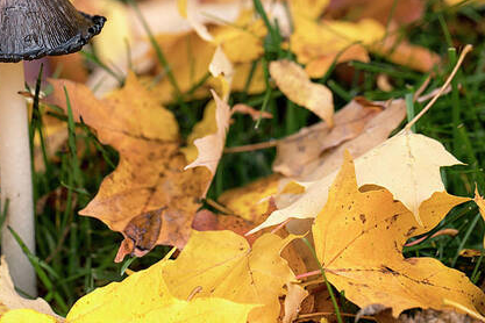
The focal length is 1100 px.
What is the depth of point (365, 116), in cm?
41.8
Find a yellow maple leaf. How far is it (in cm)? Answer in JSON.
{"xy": [379, 251], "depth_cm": 35.6}
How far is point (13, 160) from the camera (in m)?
0.39
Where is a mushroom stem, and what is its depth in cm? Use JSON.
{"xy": [14, 171], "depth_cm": 39.4}
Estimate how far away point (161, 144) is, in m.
0.42
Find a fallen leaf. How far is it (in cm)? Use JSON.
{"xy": [140, 167], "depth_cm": 41.0}
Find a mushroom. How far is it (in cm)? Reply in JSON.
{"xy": [8, 38], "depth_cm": 35.4}
